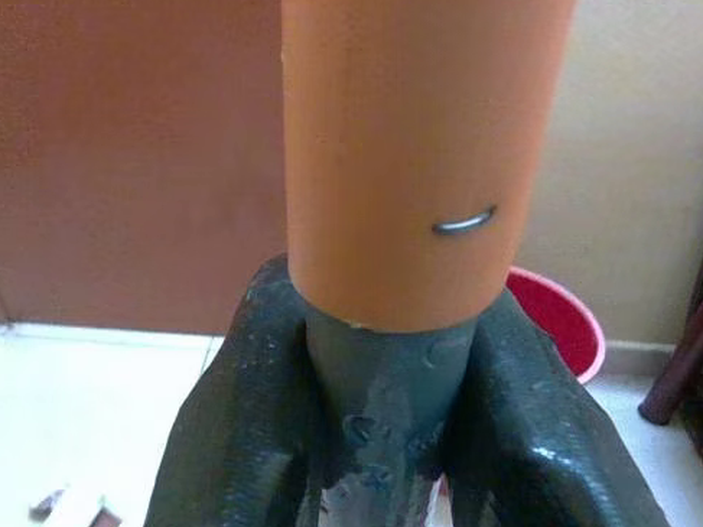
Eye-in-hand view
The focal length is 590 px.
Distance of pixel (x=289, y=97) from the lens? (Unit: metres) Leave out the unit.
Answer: 0.059
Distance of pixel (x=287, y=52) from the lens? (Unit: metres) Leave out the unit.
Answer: 0.059
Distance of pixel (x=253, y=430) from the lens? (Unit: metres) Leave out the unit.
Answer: 0.059
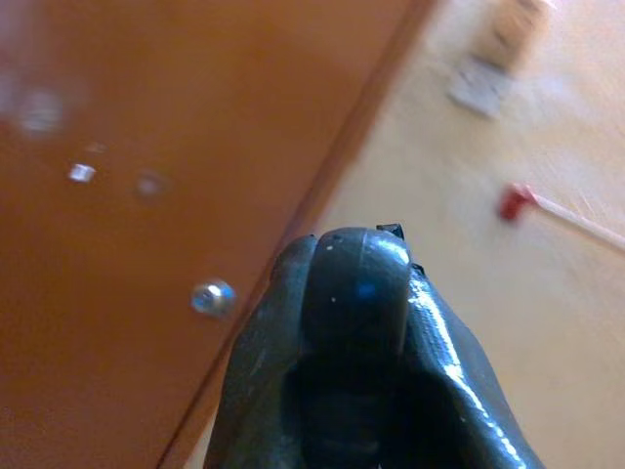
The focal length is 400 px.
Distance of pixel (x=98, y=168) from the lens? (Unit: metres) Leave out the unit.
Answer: 0.676
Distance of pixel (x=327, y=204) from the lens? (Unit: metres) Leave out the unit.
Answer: 0.622
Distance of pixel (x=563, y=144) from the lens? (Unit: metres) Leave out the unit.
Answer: 0.591
